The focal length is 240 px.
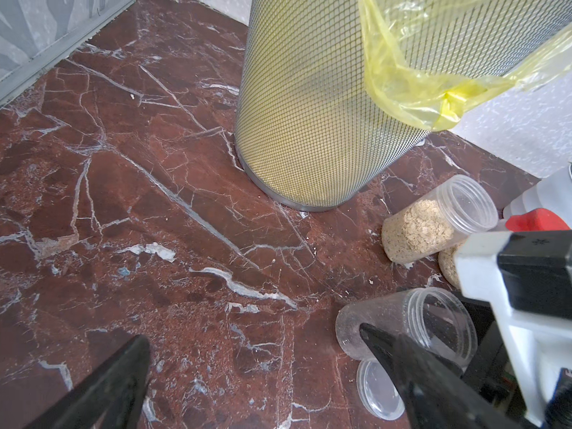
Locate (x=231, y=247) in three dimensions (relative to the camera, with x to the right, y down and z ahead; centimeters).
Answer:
(-6.5, 3.7, 28.0)

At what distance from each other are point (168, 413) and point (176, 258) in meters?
0.127

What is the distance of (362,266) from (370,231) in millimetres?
58

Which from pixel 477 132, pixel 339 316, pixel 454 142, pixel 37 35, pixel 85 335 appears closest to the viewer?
pixel 85 335

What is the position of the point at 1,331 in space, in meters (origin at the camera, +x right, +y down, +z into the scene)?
(-0.230, 0.088, 0.183)

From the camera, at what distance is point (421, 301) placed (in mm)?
198

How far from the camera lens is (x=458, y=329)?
0.641 ft

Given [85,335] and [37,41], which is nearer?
[85,335]

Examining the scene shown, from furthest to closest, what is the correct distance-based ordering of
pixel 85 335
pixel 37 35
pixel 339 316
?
1. pixel 37 35
2. pixel 339 316
3. pixel 85 335

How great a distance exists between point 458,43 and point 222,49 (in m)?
0.404

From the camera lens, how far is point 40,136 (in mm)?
255

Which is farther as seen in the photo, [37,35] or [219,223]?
[37,35]

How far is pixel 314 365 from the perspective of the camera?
0.259m

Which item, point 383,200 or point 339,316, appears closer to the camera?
point 339,316

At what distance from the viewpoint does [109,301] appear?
0.216 metres

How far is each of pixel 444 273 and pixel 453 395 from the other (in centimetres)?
36.9

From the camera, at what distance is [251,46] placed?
22.9cm

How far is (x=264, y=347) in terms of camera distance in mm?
249

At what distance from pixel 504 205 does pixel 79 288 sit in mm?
733

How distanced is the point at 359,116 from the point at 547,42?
12.0 centimetres

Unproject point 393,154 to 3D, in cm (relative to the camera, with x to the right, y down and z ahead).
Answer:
(11.2, -5.9, 25.9)

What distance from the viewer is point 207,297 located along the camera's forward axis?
0.249 m

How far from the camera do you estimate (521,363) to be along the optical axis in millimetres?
134
